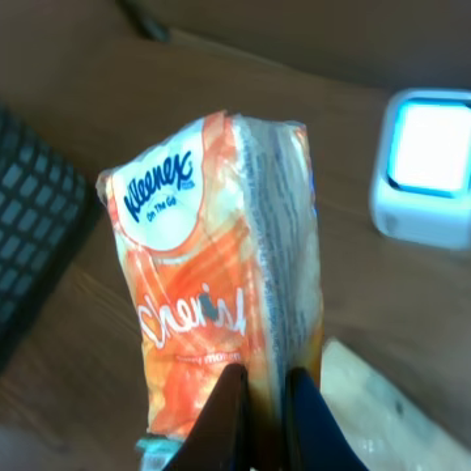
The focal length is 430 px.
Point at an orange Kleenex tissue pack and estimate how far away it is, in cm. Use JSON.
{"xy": [208, 200], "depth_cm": 8.9}
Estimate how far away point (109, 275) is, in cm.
54.5
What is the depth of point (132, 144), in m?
0.636
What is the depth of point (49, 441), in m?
0.476
